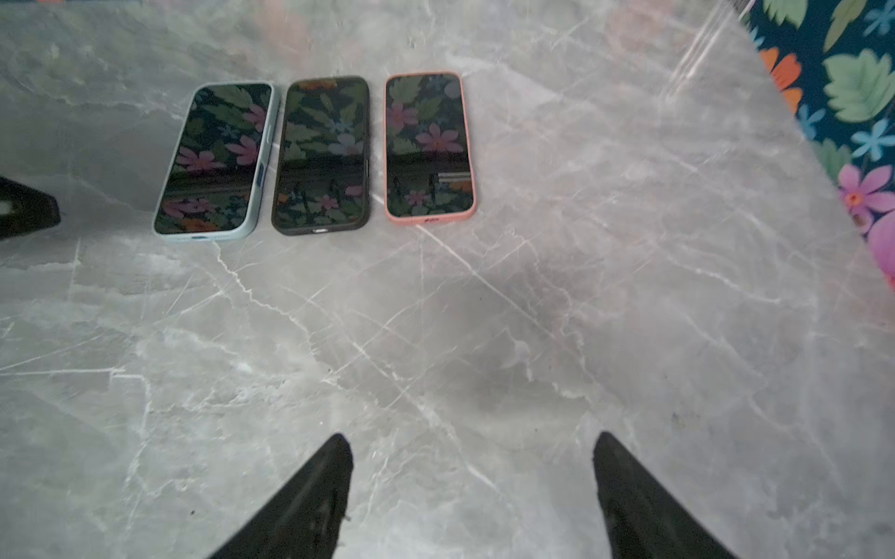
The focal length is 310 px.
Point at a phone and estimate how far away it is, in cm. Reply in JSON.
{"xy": [209, 201], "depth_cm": 25.1}
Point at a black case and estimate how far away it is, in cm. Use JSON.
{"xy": [359, 224], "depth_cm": 24.6}
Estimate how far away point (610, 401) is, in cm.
20.8
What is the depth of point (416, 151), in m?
0.266
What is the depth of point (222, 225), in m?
0.244
